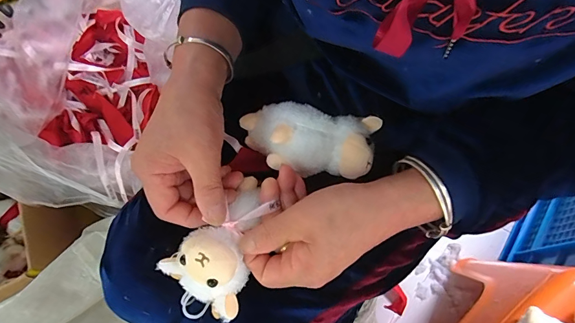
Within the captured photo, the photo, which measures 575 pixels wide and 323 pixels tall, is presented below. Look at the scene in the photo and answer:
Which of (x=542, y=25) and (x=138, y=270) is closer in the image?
(x=542, y=25)

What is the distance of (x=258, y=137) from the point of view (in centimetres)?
35.1

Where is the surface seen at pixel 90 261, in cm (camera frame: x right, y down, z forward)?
(-28.8, 14.7, 53.2)

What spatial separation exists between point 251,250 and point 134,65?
0.417 m

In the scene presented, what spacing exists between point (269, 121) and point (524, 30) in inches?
8.08

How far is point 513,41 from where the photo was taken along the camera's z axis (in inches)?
8.57

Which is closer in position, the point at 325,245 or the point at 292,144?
the point at 325,245

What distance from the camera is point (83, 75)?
56.6 cm

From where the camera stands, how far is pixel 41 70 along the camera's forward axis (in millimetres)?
535

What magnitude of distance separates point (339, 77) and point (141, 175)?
0.203 metres

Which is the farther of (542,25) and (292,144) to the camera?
(292,144)

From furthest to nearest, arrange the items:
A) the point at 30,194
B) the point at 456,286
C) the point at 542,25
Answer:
the point at 456,286
the point at 30,194
the point at 542,25

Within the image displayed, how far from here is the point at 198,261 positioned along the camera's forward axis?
271 mm

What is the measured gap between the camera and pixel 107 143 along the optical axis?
20.41 inches

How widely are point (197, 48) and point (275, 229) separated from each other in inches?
6.38

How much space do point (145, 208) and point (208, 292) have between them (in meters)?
0.112

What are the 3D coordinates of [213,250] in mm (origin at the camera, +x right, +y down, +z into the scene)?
(-55, 67, 274)

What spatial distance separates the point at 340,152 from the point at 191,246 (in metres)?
0.153

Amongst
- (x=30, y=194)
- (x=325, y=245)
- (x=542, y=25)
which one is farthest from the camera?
(x=30, y=194)

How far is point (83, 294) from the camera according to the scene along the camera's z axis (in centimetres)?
56.8

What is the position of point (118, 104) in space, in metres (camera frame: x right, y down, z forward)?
(-0.265, -0.089, 0.571)

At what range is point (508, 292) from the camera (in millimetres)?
490

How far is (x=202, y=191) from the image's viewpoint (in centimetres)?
28.8
